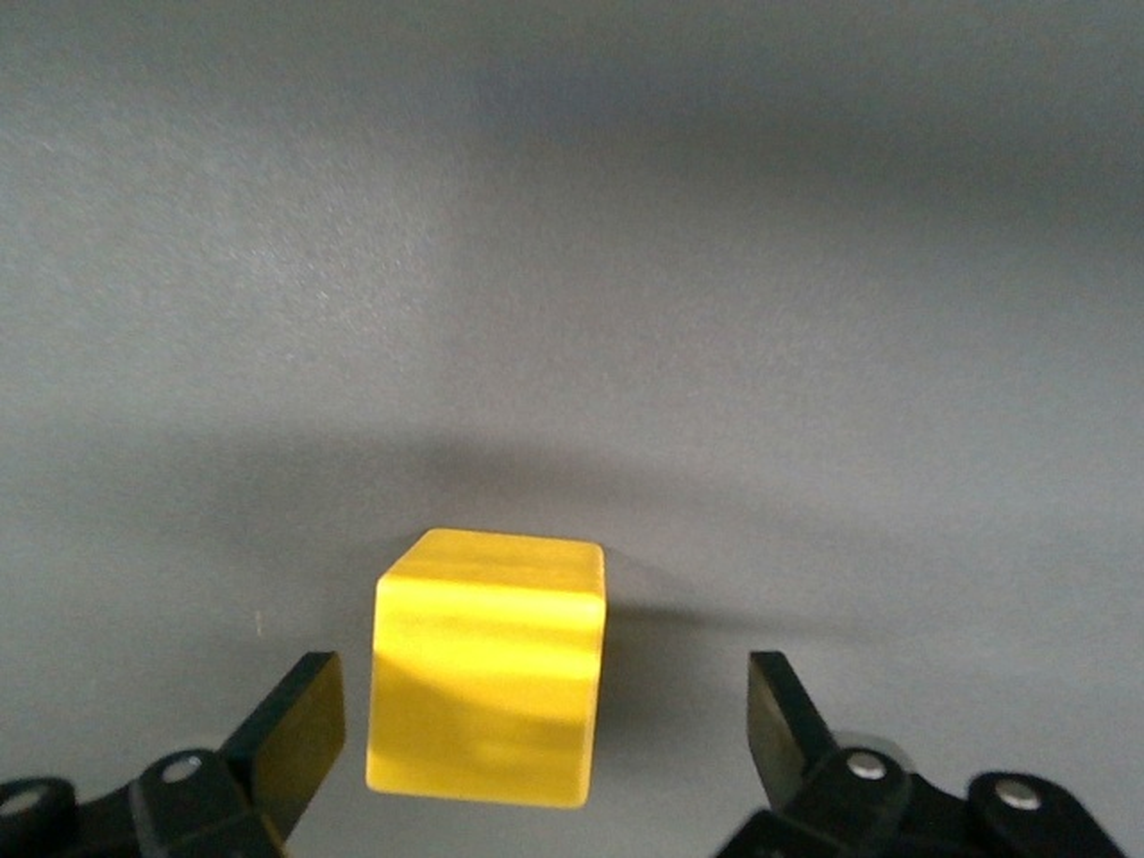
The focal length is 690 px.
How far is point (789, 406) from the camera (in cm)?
19.0
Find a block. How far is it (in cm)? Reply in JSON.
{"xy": [485, 665], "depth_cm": 14.6}
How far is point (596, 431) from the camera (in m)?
0.19
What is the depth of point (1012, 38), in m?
0.18
